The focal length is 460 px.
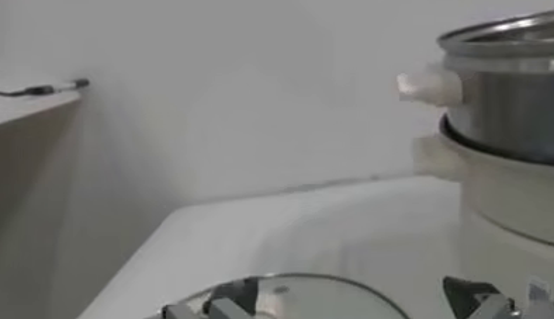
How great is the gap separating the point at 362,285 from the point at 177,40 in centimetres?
45.1

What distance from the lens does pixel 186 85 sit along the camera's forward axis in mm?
712

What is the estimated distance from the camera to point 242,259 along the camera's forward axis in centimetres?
54.5

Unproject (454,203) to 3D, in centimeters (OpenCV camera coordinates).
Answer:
(23.0, 5.6, 57.4)

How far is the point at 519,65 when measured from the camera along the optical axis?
0.262 m

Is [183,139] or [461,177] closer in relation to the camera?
[461,177]

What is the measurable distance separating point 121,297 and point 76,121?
34.3 cm

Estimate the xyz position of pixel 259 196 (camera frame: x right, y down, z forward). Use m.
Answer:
(-0.026, 0.058, 0.738)

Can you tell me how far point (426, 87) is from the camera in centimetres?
33.3

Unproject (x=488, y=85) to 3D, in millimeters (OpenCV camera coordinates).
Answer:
(139, -49, 291)

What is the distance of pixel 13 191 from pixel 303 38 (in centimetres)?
54.0

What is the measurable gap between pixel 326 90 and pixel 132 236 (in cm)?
40.8

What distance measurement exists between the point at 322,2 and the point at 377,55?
0.106m

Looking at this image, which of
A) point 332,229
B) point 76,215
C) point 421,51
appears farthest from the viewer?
point 76,215

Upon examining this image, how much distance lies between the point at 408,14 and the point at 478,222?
37.9 centimetres

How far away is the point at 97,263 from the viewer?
32.53 inches

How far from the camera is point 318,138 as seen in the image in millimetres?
704

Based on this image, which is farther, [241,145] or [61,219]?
[61,219]

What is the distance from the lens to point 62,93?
27.34 inches

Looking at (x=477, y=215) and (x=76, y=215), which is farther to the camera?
(x=76, y=215)

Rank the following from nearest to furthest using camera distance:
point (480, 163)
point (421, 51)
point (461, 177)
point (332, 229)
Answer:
1. point (480, 163)
2. point (461, 177)
3. point (332, 229)
4. point (421, 51)

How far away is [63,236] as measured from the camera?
2.689 feet

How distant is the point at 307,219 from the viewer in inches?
24.37
